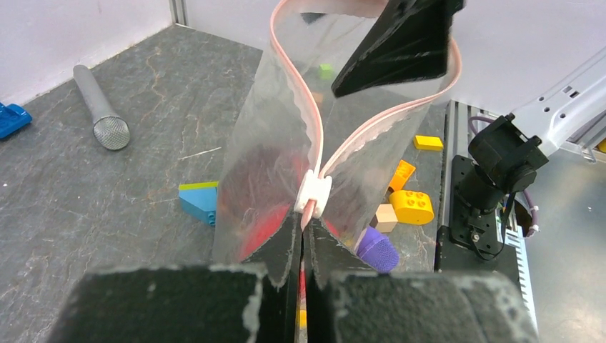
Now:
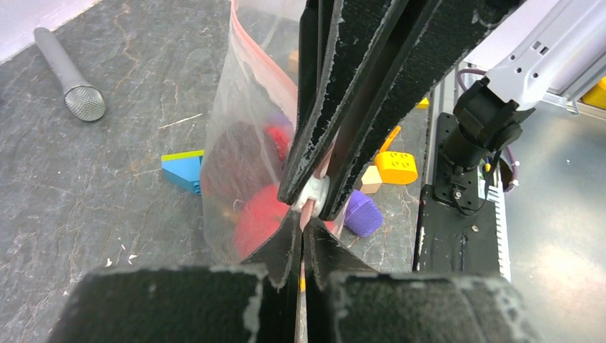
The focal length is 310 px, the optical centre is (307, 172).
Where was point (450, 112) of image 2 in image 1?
[465, 154]
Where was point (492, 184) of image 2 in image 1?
[510, 227]
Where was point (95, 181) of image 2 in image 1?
[112, 207]
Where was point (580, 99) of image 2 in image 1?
[596, 147]
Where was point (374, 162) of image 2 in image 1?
[389, 200]
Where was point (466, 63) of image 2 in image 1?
[478, 109]
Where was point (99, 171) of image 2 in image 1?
[117, 197]
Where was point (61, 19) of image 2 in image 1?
[98, 59]
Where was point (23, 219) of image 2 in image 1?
[38, 242]
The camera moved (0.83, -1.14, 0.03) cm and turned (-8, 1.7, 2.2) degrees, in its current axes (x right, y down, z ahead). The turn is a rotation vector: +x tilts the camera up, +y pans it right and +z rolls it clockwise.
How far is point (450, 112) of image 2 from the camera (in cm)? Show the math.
Same point in image 1: (465, 154)
Lens distortion: small
With the camera's turn undone = (465, 154) rotated by (8, -1.7, -2.2) degrees = (455, 105)
Disparity in y = 105 - 112 = -7 px, too small to triangulate
Depth ≈ 59.1 cm
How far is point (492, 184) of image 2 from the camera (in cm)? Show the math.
Same point in image 1: (510, 227)
Lens distortion: small
With the camera's turn undone = (510, 227) rotated by (8, -1.7, -2.2) degrees = (496, 175)
Disparity in y = 175 - 184 = -9 px, too small to triangulate
Depth ≈ 50.5 cm
